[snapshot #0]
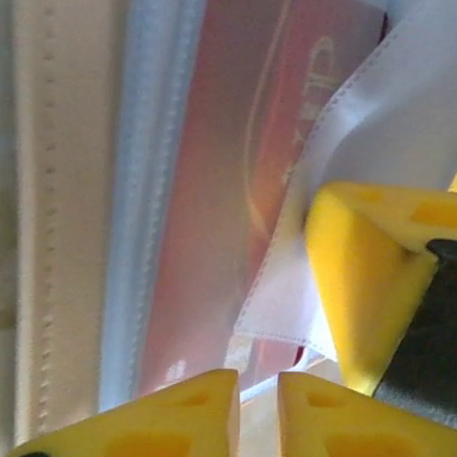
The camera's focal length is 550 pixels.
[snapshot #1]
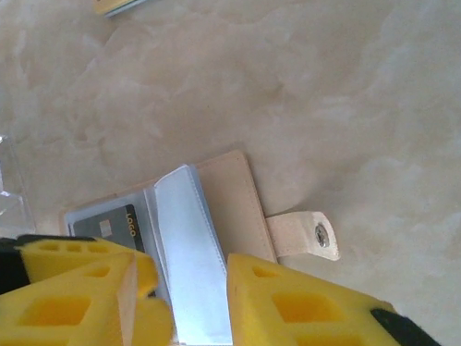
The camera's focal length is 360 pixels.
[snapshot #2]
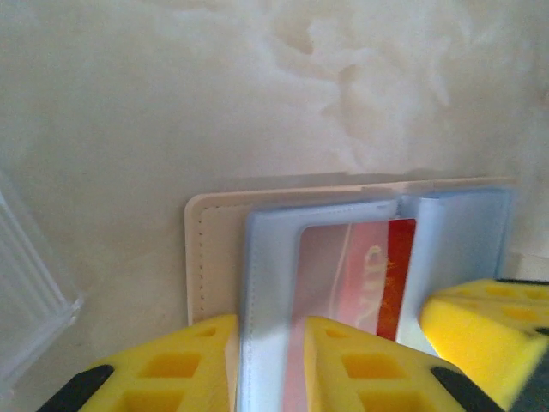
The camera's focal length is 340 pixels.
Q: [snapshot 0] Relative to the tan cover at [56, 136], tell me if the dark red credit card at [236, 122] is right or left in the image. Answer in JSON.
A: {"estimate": "right"}
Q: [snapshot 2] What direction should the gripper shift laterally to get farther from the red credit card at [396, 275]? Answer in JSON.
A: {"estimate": "left"}
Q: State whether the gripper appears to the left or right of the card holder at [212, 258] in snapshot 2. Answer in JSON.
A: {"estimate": "right"}
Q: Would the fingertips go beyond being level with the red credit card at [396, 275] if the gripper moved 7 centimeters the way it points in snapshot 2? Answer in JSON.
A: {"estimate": true}
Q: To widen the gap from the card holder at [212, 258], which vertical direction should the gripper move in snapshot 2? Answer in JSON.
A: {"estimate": "down"}
